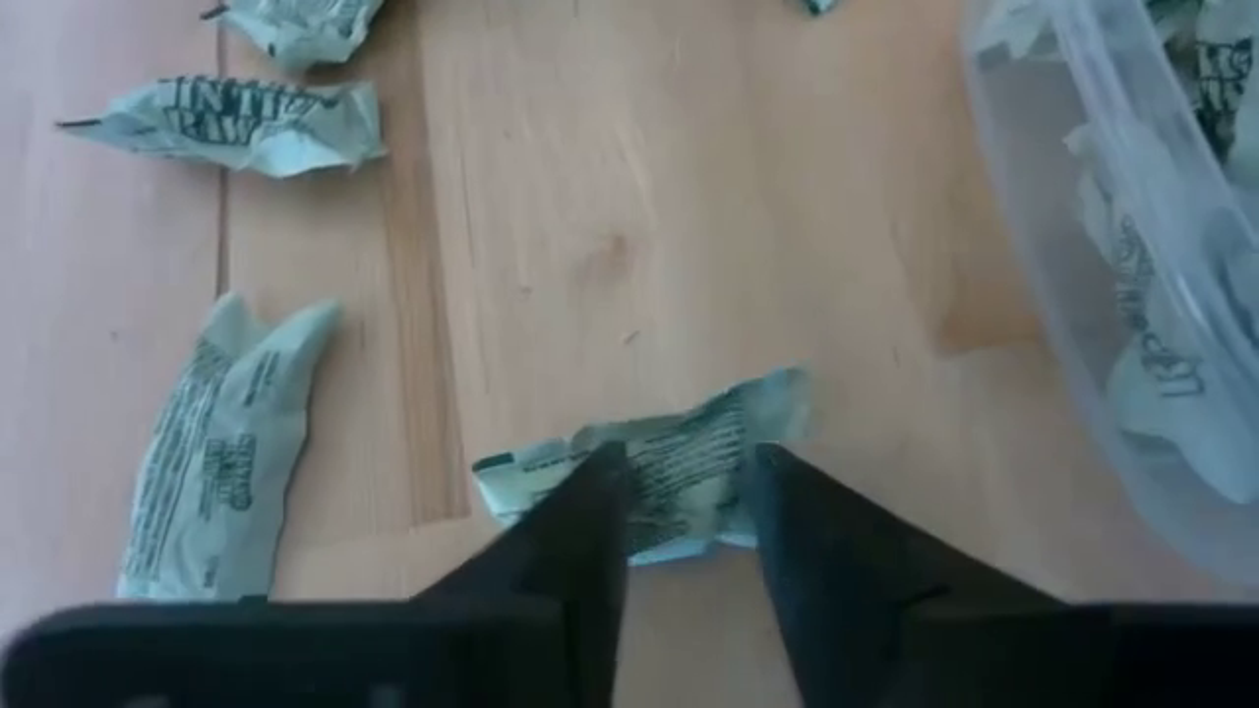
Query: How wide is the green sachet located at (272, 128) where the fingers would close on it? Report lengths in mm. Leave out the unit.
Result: 17
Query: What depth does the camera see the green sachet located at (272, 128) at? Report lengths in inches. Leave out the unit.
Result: 4.8
